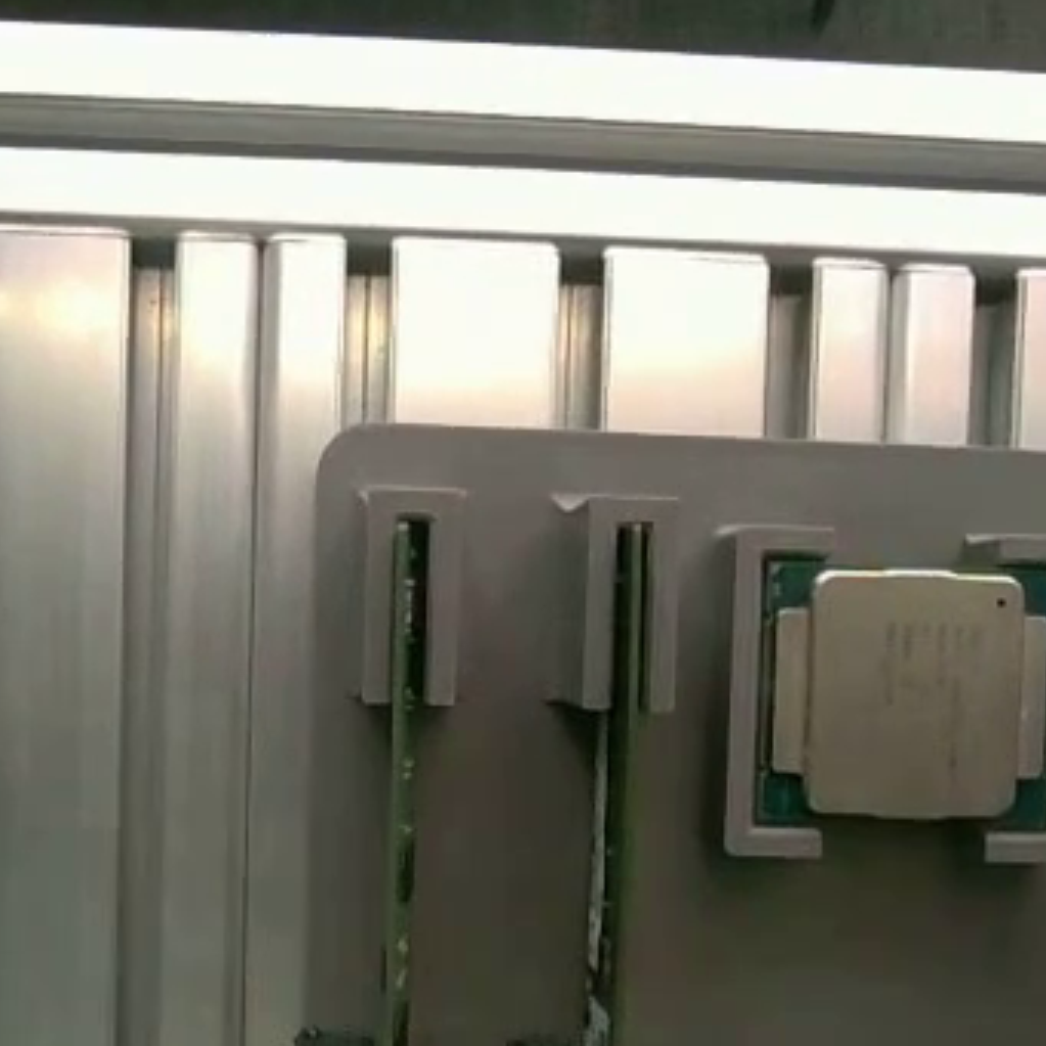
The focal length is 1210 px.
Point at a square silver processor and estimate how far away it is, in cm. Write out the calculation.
Location: (915, 648)
Edges: (909, 818), (919, 573)
Span in pixels = sqrt((919 - 909)^2 + (818 - 573)^2) = 245 px
Real span: about 4.3 cm
Distance = focal length * real span / span in pixels = 1210 * 4.3 / 245 = 21.2 cm
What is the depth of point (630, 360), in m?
0.23
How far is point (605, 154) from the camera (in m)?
0.23
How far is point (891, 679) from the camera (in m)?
0.21
